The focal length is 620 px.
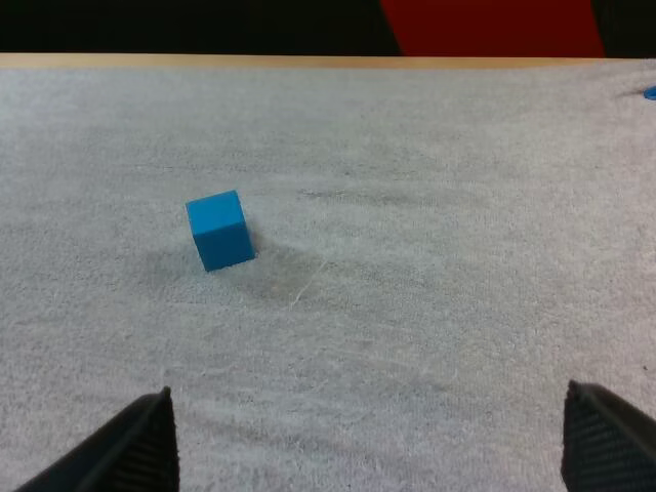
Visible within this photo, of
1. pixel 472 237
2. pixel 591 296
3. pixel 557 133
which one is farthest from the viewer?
pixel 557 133

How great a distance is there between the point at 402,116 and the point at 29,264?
0.363 metres

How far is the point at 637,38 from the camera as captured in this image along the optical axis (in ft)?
3.065

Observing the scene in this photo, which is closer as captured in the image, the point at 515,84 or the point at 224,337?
the point at 224,337

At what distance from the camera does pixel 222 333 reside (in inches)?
17.04

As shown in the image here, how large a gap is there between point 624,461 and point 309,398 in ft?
1.012

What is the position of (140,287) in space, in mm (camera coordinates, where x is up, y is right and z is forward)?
(-24, -148, 475)

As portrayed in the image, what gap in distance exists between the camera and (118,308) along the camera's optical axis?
0.462 metres

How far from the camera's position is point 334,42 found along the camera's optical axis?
102.7 cm

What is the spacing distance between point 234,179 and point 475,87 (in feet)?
0.881

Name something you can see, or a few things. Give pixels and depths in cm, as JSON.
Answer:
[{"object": "blue cube", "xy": [220, 231], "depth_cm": 46.1}]

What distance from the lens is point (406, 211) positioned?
51.1 cm

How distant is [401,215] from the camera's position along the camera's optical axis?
507 millimetres

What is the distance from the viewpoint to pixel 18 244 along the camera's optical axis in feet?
1.735

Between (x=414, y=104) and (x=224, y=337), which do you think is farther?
(x=414, y=104)

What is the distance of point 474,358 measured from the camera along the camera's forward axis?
15.60 inches

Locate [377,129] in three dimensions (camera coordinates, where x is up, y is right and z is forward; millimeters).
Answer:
(123, 41, 606)

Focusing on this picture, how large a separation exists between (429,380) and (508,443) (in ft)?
0.194
